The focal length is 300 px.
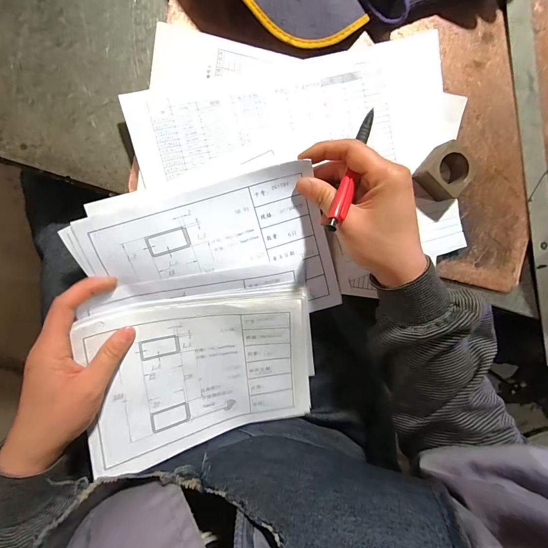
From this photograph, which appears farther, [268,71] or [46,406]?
[268,71]

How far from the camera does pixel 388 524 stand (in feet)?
0.570

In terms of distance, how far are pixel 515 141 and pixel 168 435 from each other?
47.1 cm

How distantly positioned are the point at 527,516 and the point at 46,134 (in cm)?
43.9

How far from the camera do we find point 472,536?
167mm

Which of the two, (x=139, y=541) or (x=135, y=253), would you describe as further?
(x=135, y=253)

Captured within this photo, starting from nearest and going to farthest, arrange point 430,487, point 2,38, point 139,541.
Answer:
1. point 139,541
2. point 430,487
3. point 2,38

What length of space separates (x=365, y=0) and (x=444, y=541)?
0.412m

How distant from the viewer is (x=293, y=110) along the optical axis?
27.0cm

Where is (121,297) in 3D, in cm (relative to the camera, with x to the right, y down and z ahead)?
(-14.0, 2.1, 26.5)

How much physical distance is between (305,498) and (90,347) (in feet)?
0.682

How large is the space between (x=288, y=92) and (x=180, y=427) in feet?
1.111

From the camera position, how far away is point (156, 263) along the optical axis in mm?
259

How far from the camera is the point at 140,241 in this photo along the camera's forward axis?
0.823 ft

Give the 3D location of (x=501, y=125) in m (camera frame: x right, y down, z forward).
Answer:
(0.240, -0.158, 0.317)

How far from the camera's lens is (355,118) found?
0.920 feet

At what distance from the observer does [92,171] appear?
0.842ft

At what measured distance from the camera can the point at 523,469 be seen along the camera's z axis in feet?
0.752

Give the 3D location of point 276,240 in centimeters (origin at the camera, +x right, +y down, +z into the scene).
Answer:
(0.2, -3.2, 27.4)

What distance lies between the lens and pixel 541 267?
34.6cm

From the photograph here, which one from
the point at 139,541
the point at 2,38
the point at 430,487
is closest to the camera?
the point at 139,541

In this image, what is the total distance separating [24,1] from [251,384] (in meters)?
0.401

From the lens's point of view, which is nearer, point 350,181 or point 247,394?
point 350,181
